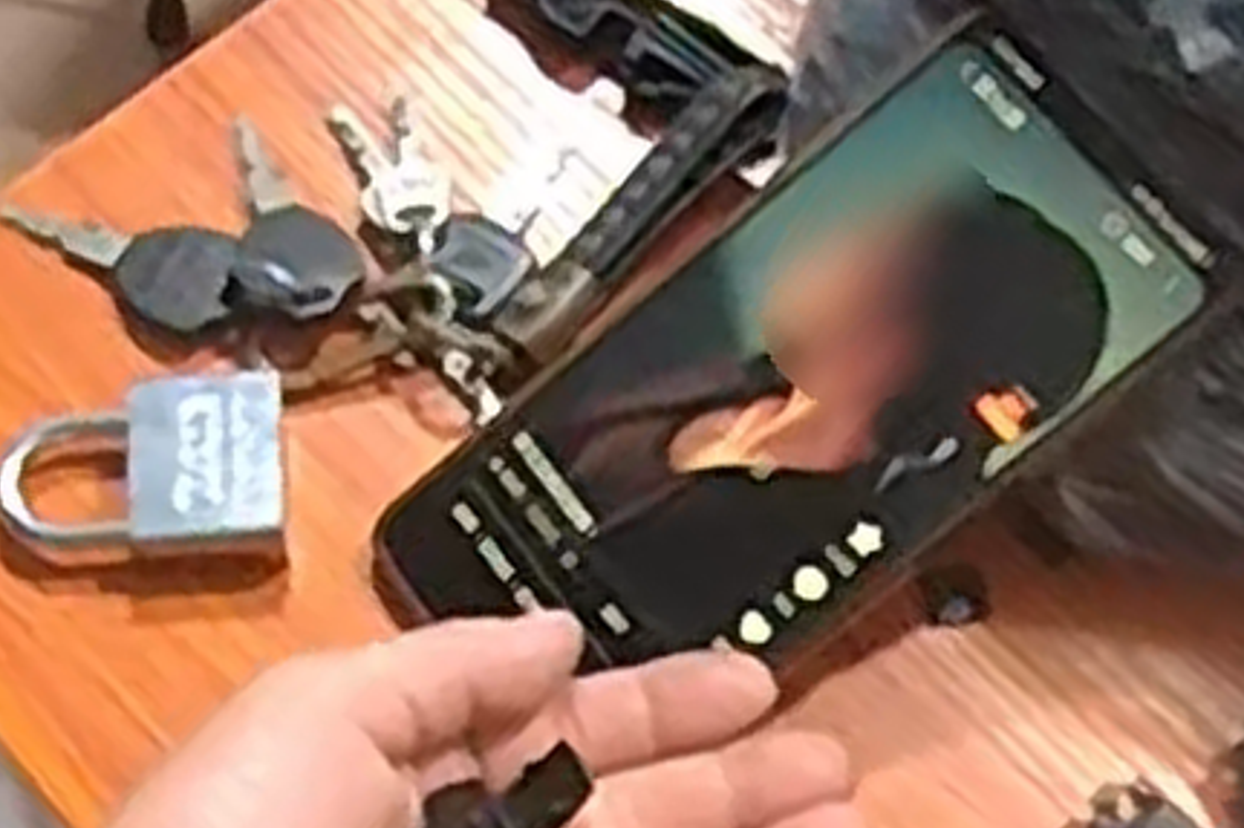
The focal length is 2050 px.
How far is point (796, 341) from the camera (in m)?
0.398
